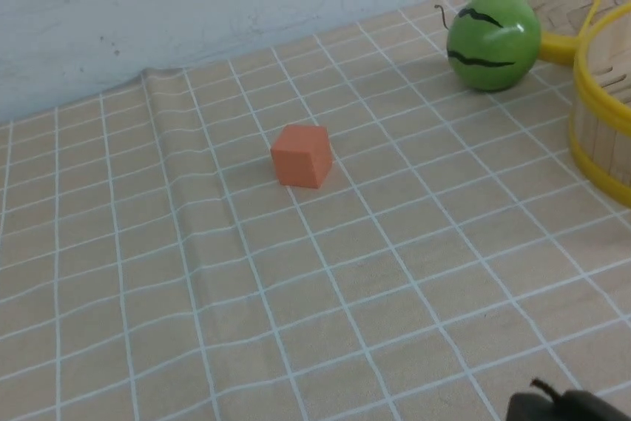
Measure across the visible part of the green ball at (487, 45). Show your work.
Physical size ≈ 7.3 cm
Edges: (447, 45), (539, 45)
Size in pixels = 539 − 447 = 92 px
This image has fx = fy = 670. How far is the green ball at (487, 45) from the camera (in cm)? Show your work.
Distance from the camera = focal length × physical size ÷ size in pixels = 670 × 7.3 ÷ 92 = 53.2 cm
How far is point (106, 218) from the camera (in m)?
0.55
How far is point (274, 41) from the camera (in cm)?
73.9
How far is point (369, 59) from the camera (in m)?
0.66
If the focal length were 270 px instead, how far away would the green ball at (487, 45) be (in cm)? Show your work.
Distance from the camera = focal length × physical size ÷ size in pixels = 270 × 7.3 ÷ 92 = 21.4 cm
